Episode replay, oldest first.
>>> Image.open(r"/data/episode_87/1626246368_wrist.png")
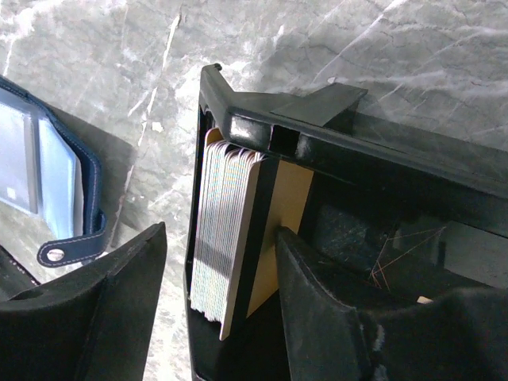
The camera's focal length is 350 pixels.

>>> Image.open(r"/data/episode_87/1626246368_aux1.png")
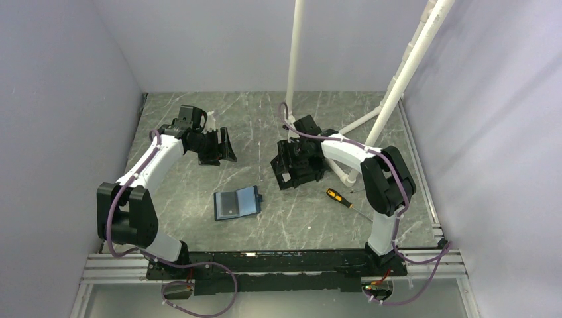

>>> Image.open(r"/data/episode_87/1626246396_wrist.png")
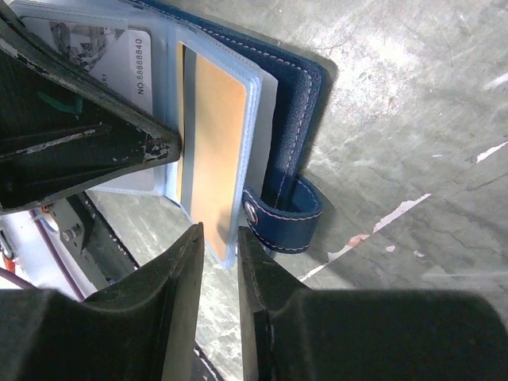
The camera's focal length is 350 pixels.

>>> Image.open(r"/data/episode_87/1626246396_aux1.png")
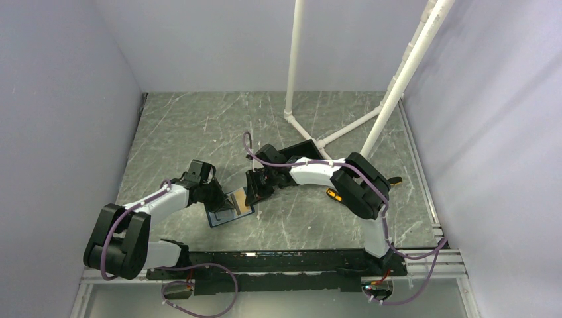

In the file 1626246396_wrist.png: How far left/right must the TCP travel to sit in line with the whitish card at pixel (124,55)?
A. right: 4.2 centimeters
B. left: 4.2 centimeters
B.

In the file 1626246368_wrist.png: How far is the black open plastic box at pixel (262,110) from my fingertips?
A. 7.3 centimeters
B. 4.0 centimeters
A.

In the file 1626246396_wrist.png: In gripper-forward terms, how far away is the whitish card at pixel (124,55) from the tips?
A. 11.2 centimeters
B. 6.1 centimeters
B.

